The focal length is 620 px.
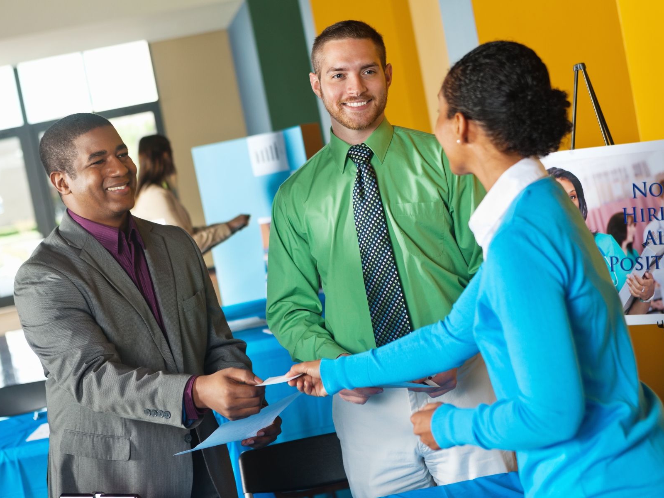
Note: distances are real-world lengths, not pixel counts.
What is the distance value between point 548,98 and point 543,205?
21cm

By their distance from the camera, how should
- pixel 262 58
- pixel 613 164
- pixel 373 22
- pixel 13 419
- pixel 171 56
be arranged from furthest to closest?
pixel 171 56 > pixel 262 58 > pixel 373 22 > pixel 13 419 > pixel 613 164

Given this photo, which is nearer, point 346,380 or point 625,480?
point 625,480

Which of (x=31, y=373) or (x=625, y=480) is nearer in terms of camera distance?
(x=625, y=480)

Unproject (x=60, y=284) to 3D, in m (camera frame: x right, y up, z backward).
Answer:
(-0.64, -0.08, -1.47)

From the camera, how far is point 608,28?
3.03 metres

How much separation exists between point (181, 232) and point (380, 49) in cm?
79

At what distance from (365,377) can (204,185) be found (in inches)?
125

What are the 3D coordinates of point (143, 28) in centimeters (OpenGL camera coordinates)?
(-214, 251, -713)

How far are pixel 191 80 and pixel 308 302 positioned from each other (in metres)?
8.60

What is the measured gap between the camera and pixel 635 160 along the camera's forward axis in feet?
7.66

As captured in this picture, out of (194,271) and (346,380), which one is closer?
(346,380)

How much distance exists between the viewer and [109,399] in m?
1.44

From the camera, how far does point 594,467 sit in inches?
36.9

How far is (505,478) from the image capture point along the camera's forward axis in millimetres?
1352

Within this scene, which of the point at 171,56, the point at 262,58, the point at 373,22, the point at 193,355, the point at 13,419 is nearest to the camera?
the point at 193,355

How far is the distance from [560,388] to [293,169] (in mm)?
3436

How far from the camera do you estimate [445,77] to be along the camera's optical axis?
1.12 m

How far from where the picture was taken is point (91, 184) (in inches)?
62.0

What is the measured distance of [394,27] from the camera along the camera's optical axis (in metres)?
4.44

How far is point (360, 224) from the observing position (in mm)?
1755

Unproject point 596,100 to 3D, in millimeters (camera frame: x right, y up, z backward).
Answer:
(1038, 583, -2418)

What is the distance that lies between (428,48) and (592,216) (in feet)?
6.68
